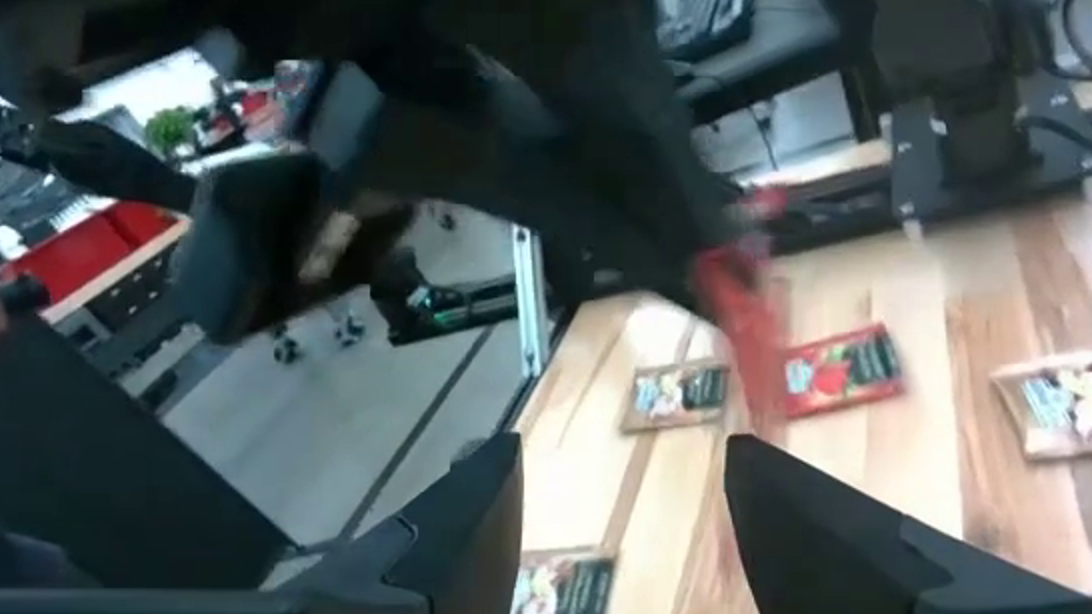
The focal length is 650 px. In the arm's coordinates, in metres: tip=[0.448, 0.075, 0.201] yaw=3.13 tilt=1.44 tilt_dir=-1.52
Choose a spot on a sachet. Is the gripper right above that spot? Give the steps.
Sachet: pixel (735, 283)
Going straight down, the gripper lands: below the image
Error right in the image ~ 0.027 m
Error up in the image ~ 0.021 m
Image right, in the arm's axes = (cos(yaw), sin(yaw)) = (cos(3.13), sin(3.13)) = (-1.000, 0.012)
Image up, in the arm's axes = (-sin(yaw), cos(yaw)) = (-0.012, -1.000)
Move = error right * image right + error up * image up = 0.027 * (-1.000, 0.012) + 0.021 * (-0.012, -1.000) = (-0.027, -0.021) m
Target = tip + move = (0.448, 0.075) + (-0.027, -0.021) = (0.421, 0.054) m
Distance to move = sqrt((-0.027)**2 + (-0.021)**2) = 0.034 m
Lined up (within 0.02 m)? 0.034 >= 0.02, so no
